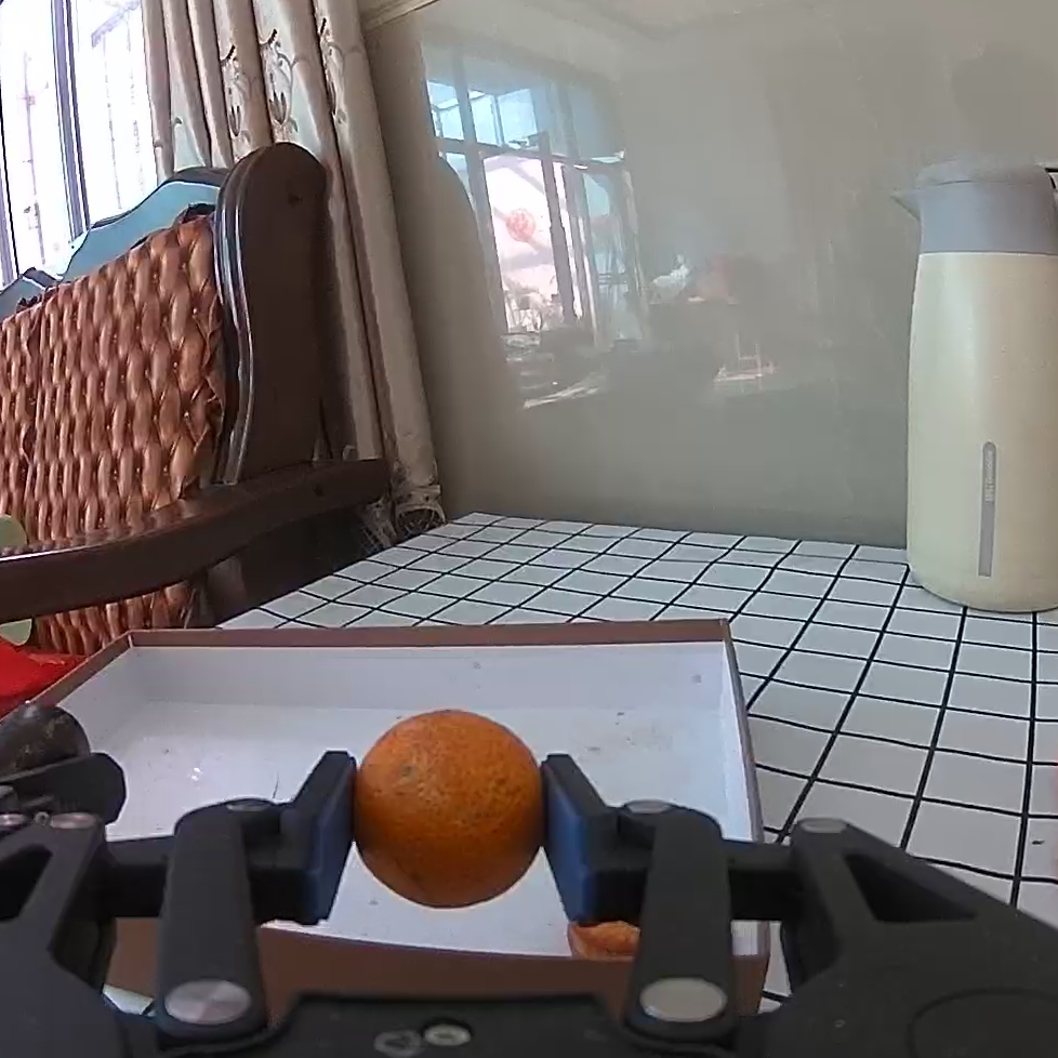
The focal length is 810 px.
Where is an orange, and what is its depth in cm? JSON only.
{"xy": [447, 791], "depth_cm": 12.1}
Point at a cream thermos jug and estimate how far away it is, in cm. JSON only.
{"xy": [1000, 356], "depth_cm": 36.5}
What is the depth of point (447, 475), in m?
0.841
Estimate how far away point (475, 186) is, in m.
0.707
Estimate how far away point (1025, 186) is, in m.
0.330
